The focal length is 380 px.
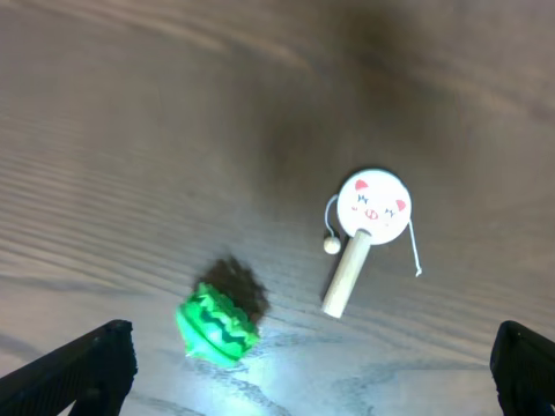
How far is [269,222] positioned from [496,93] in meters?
0.189

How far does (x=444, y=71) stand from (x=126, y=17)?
9.19 inches

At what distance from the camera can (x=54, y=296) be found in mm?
272

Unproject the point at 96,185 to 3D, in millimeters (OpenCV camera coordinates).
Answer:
(-127, -16, 274)

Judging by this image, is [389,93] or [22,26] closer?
[389,93]

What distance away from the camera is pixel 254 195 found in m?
0.266

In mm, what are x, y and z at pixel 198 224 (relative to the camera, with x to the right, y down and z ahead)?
(-55, 12, 268)

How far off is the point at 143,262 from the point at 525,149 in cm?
28.3

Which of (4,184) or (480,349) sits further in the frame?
(4,184)

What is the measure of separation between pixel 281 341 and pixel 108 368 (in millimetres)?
185

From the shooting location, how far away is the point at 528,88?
257mm

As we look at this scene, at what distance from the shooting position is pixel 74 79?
0.279 metres

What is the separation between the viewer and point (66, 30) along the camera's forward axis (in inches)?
11.10

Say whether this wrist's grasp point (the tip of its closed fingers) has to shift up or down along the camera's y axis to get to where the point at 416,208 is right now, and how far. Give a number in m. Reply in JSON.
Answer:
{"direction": "up", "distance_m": 0.033}

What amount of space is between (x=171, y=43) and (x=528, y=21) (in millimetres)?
262

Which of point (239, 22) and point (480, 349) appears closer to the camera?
point (480, 349)

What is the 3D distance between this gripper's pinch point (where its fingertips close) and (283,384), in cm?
18.6

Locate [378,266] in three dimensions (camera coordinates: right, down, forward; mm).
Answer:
(71, 41, 258)

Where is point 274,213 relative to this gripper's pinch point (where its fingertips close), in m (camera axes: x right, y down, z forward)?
(-0.008, -0.030, 0.170)

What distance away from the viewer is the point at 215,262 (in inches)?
10.46

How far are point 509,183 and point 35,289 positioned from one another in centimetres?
34.2

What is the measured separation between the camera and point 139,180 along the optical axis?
0.272 meters

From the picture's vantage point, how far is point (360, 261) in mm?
245

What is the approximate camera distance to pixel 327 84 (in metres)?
0.267

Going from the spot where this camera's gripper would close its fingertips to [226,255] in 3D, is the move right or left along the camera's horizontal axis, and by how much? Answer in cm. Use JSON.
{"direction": "left", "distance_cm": 4.2}
